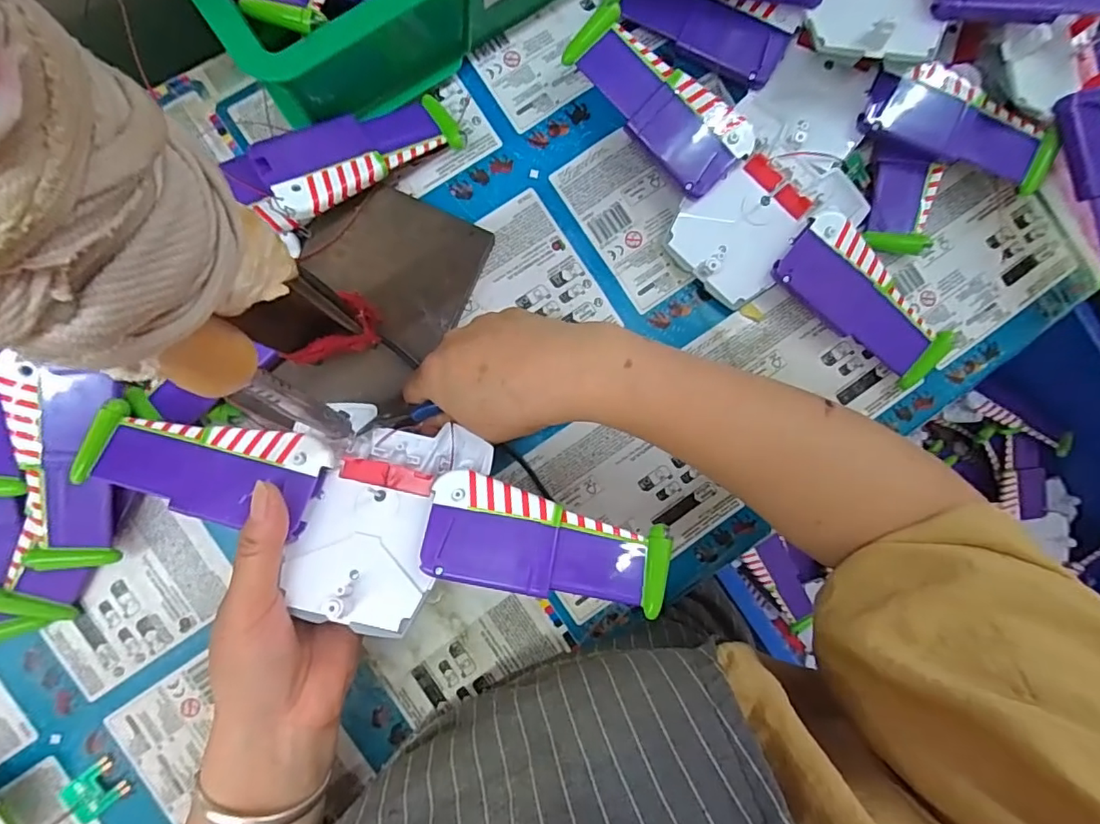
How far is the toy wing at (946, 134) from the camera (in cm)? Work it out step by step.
Edge pixels: (871, 87), (1051, 162)
True size ≈ 12.2 cm
Size in the image = √((1051 - 871)² + (162 - 87)²) = 195 px
Focal length ≈ 550 px
Distance = focal length · true size / size in the image = 550 · 12.2 / 195 = 34.4 cm
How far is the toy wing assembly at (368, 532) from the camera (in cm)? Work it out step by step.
Edge pixels: (71, 475), (661, 608)
True size ≈ 31.3 cm
Size in the image = √((661 - 71)² + (608 - 475)²) = 605 px
Distance = focal length · true size / size in the image = 550 · 31.3 / 605 = 28.5 cm
